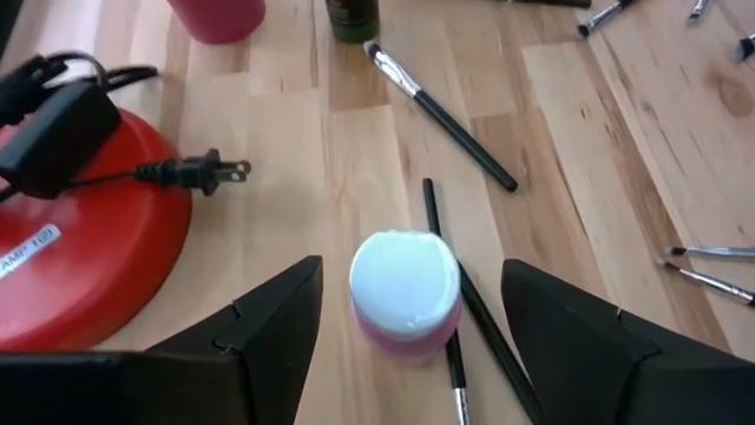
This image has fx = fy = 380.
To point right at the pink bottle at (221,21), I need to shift 116 millimetres to the left and 90 millimetres up.
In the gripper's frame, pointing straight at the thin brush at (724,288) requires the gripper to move down.
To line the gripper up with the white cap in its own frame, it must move 11 millimetres up.
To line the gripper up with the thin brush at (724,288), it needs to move 151 millimetres to the right.
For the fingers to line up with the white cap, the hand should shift 4 millimetres to the left.
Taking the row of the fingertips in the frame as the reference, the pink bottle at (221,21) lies above it.
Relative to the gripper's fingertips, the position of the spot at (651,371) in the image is lower.
